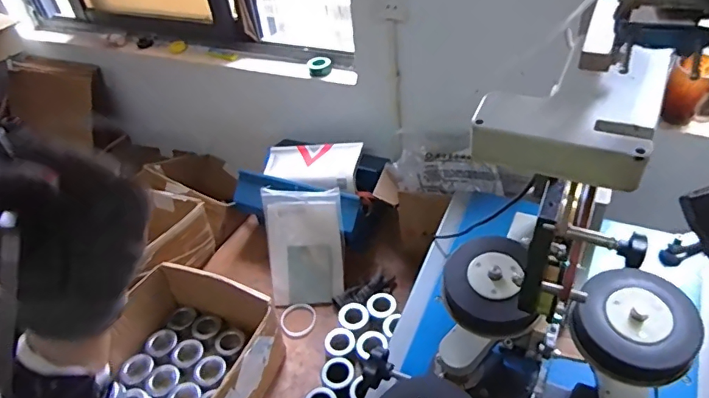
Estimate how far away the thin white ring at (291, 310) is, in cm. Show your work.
Edges: (279, 320), (316, 320)
True size ≈ 8.9 cm
Apparent size = 316 - 279 = 37 px
Focal length ≈ 480 px
Distance = focal length * true size / apparent size = 480 * 8.9 / 37 = 115.5 cm
